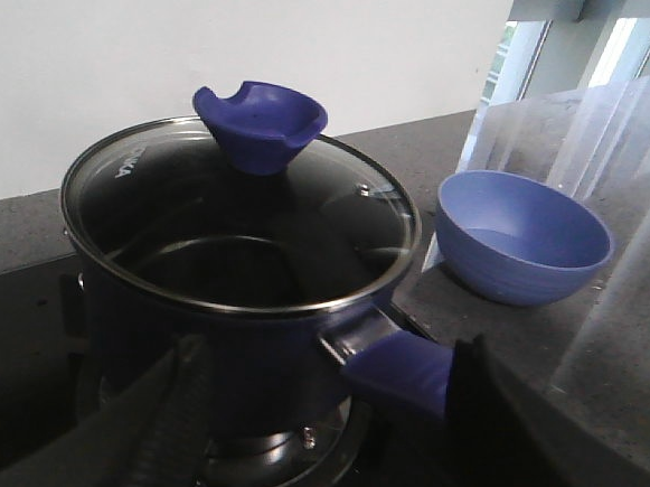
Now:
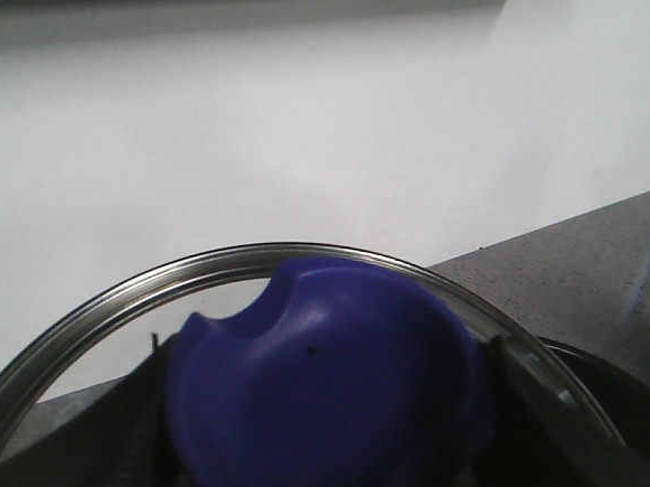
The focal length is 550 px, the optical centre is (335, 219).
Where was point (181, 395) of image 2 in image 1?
on the gripper
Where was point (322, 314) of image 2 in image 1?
moved
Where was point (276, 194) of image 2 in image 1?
[70, 37]
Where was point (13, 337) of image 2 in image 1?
out of view
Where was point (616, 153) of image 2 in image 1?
[417, 69]
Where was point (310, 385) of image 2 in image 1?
moved
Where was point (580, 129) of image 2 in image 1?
[381, 36]
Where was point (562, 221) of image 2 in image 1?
[372, 128]
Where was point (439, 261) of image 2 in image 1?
hidden
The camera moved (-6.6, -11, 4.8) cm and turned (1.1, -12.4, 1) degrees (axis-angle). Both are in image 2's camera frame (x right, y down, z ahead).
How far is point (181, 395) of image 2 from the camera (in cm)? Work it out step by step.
Same point in image 1: it moves with the camera, so can't triangulate
Depth ~ 8.9 cm
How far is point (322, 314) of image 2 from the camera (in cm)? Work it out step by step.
Same point in image 1: it moved, so can't triangulate
Depth ~ 10.7 cm
